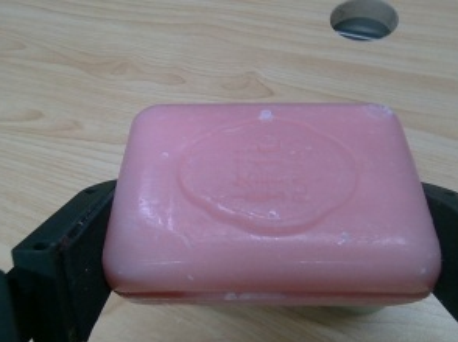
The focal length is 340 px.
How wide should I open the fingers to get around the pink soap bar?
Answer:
Around 5.1 cm, I'd say.
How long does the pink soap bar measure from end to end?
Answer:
Approximately 7.4 cm.
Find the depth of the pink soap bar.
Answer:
The depth is 7.6 cm.
